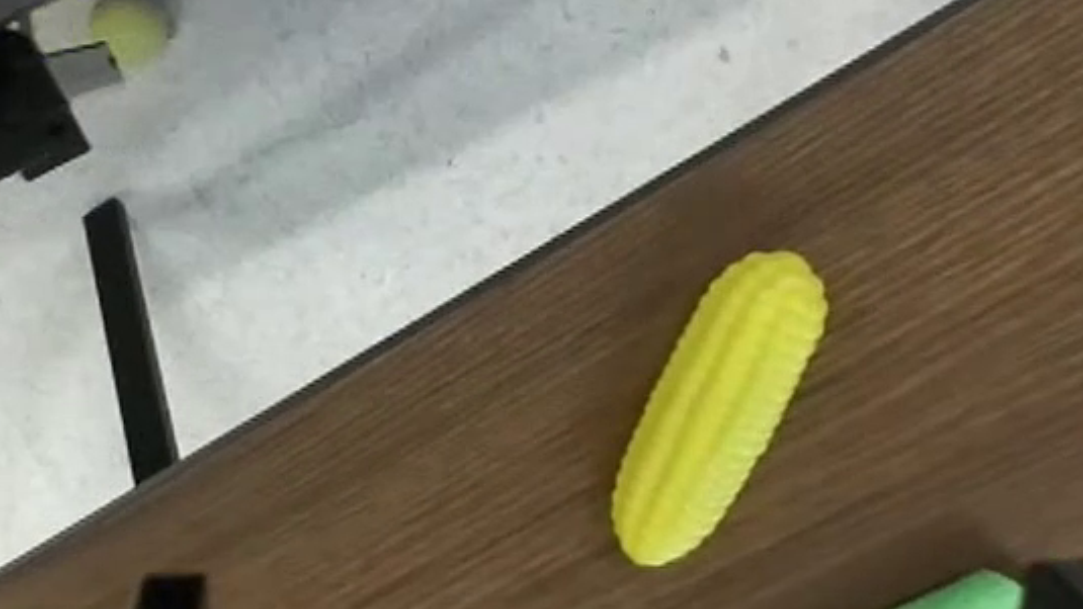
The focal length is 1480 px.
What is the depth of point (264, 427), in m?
0.454
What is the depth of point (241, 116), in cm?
117.2
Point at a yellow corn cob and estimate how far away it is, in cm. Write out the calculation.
Pixel: (741, 351)
Edge pixels: (637, 563), (792, 253)
Size in the image = sqrt((792 - 637)^2 + (563 - 253)^2) = 347 px
Physical size: about 9.9 cm
Depth = focal length * physical size / size in the image = 1480 * 9.9 / 347 = 42.2 cm
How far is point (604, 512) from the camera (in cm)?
45.2
